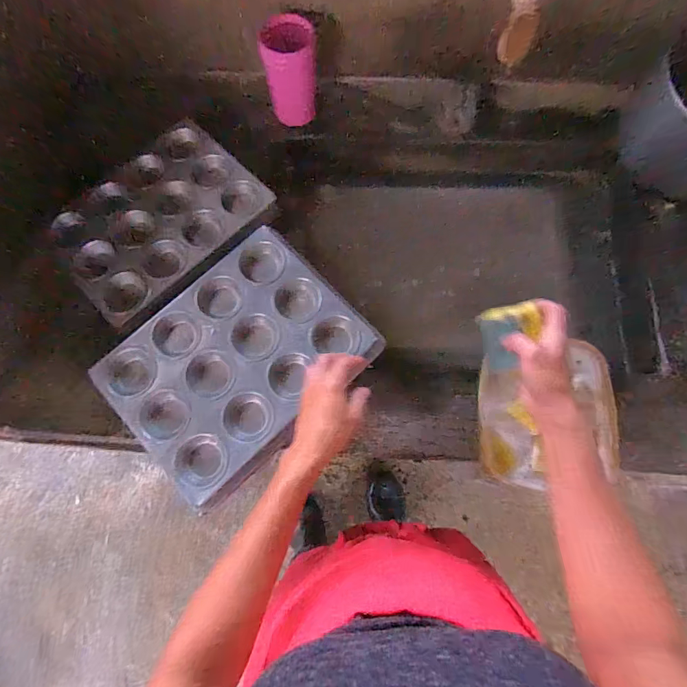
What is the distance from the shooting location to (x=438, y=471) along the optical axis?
4.076ft

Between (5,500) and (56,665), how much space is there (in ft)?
1.742

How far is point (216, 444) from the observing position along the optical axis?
0.525 m

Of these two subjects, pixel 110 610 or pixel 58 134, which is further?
pixel 110 610

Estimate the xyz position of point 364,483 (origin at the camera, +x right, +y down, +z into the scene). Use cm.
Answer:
(6.4, 42.9, 124.6)

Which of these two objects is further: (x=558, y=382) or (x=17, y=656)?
(x=17, y=656)

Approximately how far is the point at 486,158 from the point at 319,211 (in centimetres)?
33.9

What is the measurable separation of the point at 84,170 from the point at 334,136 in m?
0.443

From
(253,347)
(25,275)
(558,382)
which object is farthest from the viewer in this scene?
(25,275)

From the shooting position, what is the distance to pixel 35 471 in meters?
1.360

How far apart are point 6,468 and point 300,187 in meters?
1.384

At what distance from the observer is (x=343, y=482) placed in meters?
1.238

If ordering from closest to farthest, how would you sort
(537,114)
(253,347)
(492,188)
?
(253,347)
(537,114)
(492,188)

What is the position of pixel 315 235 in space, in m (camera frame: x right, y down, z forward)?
(-0.059, -0.227, 0.862)

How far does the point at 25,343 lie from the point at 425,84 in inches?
31.96

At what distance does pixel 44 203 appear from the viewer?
2.135ft

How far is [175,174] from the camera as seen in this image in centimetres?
69.7

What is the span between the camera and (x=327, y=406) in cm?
42.6

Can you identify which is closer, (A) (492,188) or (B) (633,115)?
(B) (633,115)

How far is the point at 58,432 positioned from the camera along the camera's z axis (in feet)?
2.296

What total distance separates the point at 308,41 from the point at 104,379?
60.1 centimetres

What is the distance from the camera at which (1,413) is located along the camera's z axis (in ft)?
2.054

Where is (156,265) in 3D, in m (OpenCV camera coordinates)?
(-0.287, -0.120, 0.629)
